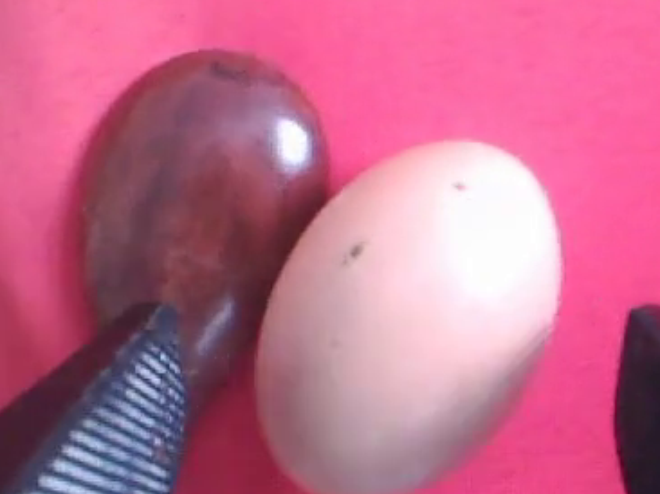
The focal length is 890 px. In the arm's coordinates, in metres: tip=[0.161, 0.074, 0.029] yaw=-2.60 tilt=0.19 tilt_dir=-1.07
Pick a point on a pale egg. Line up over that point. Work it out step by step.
Pale egg: pixel (410, 309)
Spot straight below the gripper: (408, 371)
Offset right in the image: about 0.001 m
Offset up in the image: about 0.009 m
Image right, in the arm's axes = (cos(yaw), sin(yaw)) = (cos(-2.60), sin(-2.60)) = (-0.857, -0.516)
Image up, in the arm's axes = (-sin(yaw), cos(yaw)) = (0.516, -0.857)
Move = offset right * image right + offset up * image up = 0.001 * (-0.857, -0.516) + 0.009 * (0.516, -0.857) = (0.004, -0.008) m
New position = tip + move = (0.161, 0.074) + (0.004, -0.008) = (0.165, 0.066) m
Length of the move = sqrt(0.004^2 + (-0.008)^2) = 0.009 m
Lined up already (within 0.02 m)? 0.009 < 0.02, so yes
